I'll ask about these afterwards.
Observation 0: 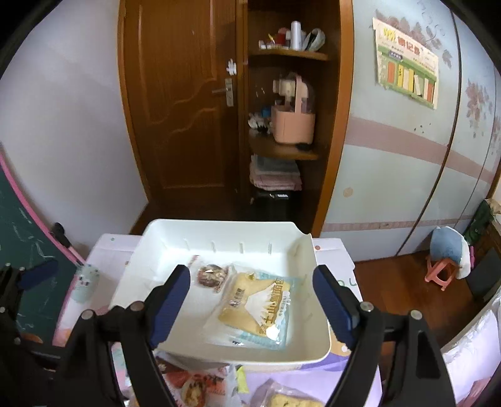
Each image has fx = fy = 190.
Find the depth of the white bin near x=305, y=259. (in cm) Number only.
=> 33.2
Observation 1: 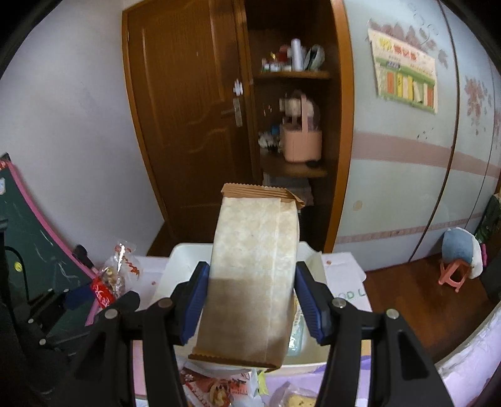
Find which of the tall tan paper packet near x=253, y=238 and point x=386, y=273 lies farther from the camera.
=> point x=386, y=273
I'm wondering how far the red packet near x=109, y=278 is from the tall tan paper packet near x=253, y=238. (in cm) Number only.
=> 13.3
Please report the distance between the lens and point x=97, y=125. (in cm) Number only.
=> 78.2
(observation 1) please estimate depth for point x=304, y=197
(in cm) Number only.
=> 107.4
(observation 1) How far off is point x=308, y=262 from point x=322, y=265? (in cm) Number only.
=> 7.2
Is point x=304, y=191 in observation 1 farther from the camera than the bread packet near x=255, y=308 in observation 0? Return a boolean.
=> true
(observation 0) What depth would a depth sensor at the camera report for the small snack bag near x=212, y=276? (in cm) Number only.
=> 33.5
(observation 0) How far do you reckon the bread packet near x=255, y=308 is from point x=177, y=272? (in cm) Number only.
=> 21.9
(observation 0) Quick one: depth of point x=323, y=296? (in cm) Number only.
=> 9.4
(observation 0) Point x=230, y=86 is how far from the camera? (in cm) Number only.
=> 101.2
